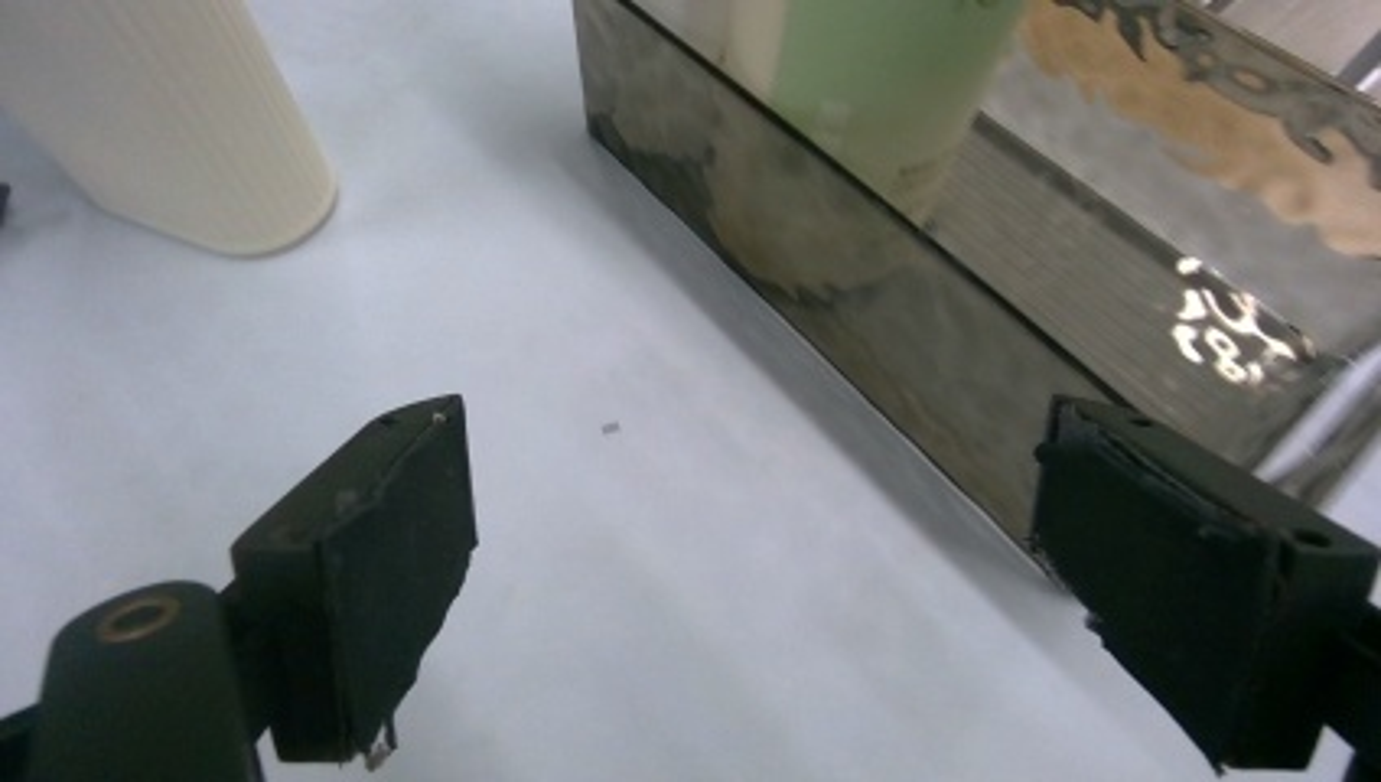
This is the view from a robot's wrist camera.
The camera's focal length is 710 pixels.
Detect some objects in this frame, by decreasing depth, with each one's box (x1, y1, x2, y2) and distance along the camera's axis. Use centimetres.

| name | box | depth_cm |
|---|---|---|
| mirrored glass tray | [577, 0, 1381, 541] | 27.3 |
| cream ribbed cup | [0, 0, 335, 254] | 20.8 |
| green candle | [726, 0, 1026, 218] | 17.7 |

